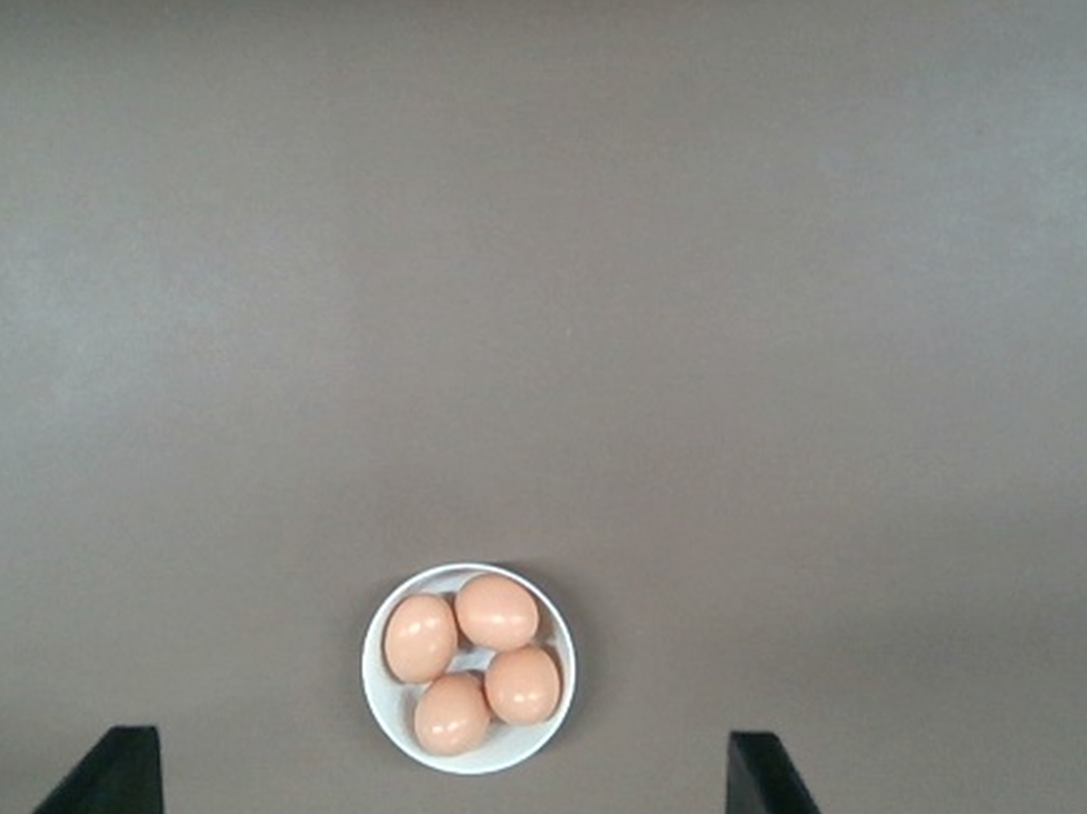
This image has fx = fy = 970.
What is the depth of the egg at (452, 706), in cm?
52.1
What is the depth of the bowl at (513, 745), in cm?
54.9
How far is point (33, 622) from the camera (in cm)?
59.4
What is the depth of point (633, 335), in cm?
57.2
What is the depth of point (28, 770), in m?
0.60
